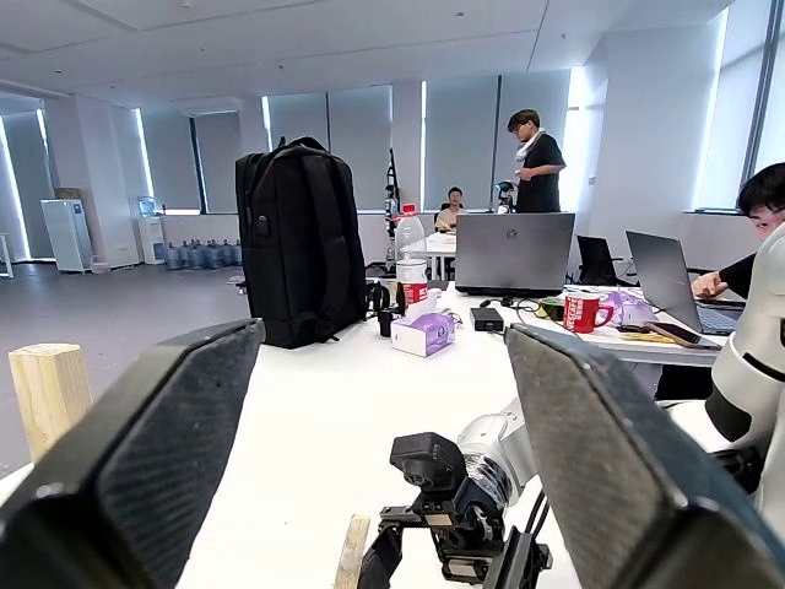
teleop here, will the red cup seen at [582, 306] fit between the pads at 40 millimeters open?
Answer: no
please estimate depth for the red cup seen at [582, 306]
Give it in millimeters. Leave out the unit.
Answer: 863
